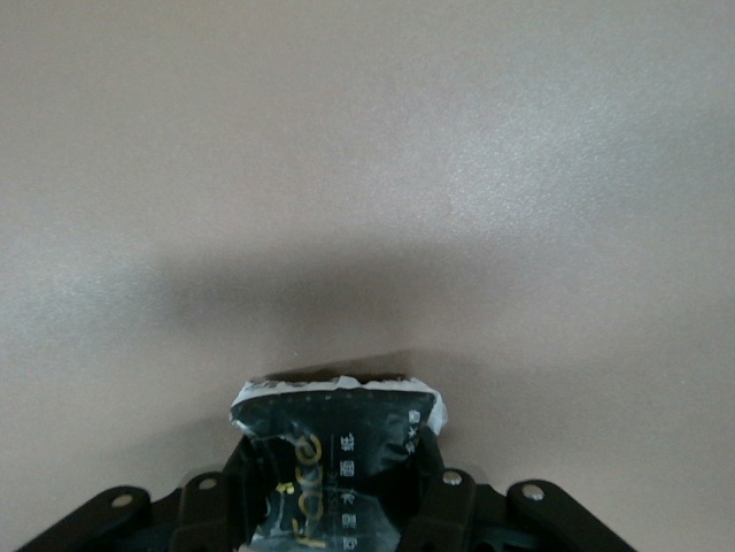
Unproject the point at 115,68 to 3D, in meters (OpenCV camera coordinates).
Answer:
(-0.088, -0.072, 0.152)

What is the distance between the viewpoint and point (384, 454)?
127 mm

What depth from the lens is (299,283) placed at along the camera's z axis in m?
0.155

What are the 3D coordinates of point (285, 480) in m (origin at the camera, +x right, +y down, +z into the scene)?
(-0.025, 0.059, 0.128)

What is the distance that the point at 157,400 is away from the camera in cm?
16.4

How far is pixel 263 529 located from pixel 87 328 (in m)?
0.098

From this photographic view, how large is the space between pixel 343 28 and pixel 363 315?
0.095 m

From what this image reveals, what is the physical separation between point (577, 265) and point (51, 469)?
0.209 metres

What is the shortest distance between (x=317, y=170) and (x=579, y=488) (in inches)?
5.61

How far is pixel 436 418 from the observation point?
137 mm

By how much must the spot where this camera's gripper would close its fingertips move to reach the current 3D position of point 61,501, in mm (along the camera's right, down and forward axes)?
(-110, 28, 8)

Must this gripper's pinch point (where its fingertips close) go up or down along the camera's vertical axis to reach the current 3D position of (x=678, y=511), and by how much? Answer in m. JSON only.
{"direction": "down", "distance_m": 0.021}

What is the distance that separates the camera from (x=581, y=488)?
0.154 meters

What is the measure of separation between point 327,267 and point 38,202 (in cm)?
10.9

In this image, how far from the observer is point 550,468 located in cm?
15.4

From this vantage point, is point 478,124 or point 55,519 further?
point 55,519

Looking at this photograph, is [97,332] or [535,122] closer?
[535,122]

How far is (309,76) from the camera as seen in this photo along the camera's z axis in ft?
0.480

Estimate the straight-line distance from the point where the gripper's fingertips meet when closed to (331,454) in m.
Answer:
0.038

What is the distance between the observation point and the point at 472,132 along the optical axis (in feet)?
0.473

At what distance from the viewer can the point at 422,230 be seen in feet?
0.489

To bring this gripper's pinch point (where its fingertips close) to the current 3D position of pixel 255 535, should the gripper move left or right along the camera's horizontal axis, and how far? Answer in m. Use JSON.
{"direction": "left", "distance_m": 0.023}

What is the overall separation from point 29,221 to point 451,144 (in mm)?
154

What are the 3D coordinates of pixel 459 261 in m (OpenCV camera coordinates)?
(0.030, -0.005, 0.149)
